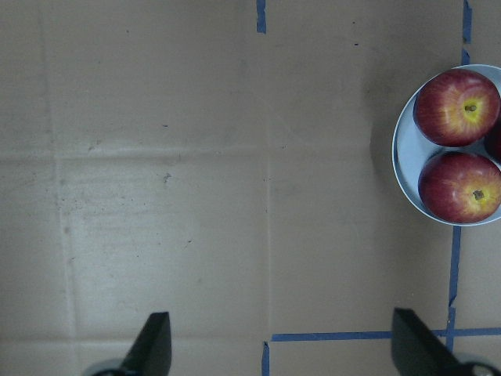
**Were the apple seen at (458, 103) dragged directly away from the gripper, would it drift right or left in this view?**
Right

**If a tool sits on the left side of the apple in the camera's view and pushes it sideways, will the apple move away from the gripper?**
Yes

